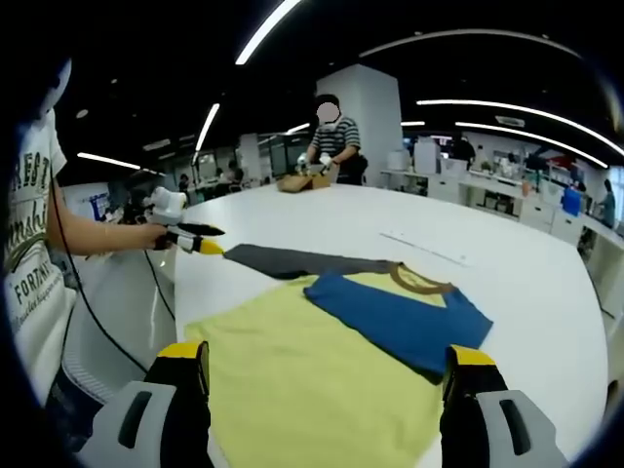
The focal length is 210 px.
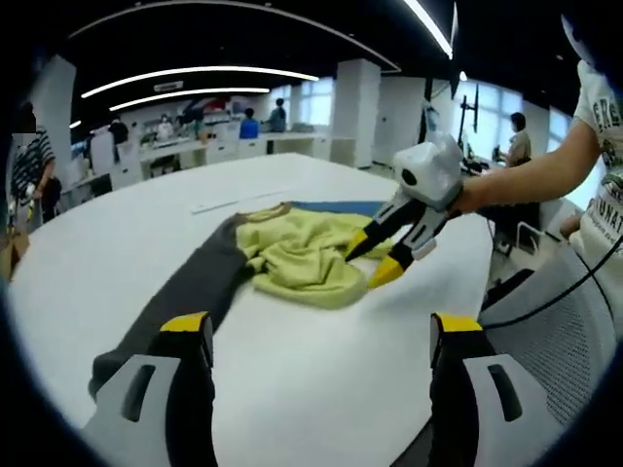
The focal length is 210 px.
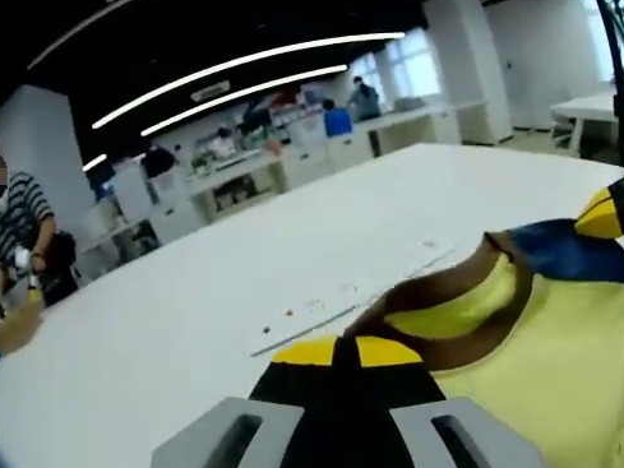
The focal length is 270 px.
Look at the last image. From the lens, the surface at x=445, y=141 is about 253 cm away.
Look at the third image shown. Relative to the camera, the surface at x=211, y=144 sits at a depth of 518 cm.
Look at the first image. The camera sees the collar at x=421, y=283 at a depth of 36 cm.
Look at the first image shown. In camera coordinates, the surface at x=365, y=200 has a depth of 98 cm.
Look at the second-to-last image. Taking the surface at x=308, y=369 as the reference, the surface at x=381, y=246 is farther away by 17 cm.
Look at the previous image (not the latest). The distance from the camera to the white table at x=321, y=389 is 15 cm.
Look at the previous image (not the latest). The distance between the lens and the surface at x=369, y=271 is 31 cm.
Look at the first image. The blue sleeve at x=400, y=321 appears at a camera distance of 28 cm.
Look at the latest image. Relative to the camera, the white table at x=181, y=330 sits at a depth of 34 cm.
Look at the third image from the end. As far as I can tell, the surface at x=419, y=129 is 411 cm from the camera.
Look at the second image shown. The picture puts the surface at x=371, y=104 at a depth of 388 cm.
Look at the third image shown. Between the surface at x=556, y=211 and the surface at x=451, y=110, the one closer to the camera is the surface at x=556, y=211.
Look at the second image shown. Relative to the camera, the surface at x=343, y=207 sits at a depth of 52 cm.
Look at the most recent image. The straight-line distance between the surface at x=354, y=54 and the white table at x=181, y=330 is 661 cm.
